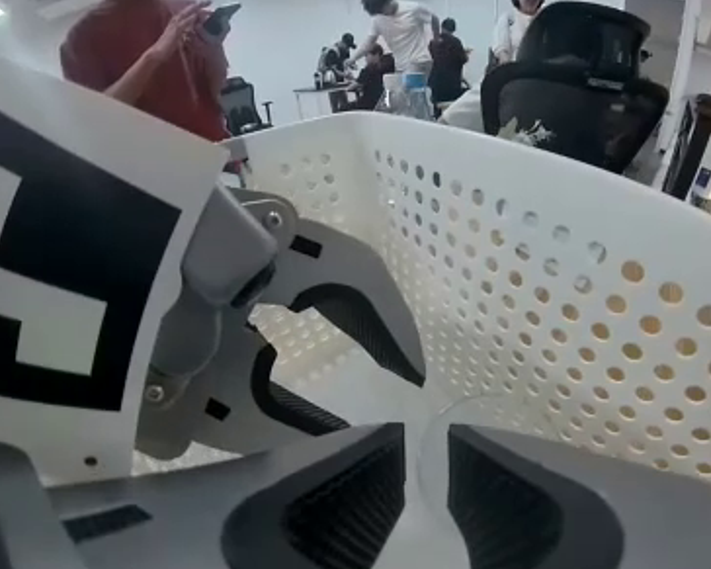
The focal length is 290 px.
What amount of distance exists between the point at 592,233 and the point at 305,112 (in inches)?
215.70

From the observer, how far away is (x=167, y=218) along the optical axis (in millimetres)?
68

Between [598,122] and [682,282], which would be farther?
[598,122]

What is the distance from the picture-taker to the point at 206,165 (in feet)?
0.231

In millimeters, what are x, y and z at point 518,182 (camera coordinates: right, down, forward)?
(68, -44, 109)

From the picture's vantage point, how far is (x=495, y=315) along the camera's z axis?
155mm

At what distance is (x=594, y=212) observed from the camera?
0.084 metres

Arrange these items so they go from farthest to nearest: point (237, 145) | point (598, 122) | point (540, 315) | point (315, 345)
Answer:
point (598, 122)
point (315, 345)
point (237, 145)
point (540, 315)

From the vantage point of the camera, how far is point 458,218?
0.499 ft

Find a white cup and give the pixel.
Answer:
(481, 417)

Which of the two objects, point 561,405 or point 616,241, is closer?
point 616,241

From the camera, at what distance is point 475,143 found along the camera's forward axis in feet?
0.398

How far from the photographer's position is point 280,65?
4182 millimetres

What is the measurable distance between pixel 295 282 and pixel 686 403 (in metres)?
0.170

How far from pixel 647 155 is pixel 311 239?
4557 millimetres

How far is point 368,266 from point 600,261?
0.328 ft

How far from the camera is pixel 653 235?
67 millimetres

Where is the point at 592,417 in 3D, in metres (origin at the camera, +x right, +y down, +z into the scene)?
(0.118, 0.071, 0.113)
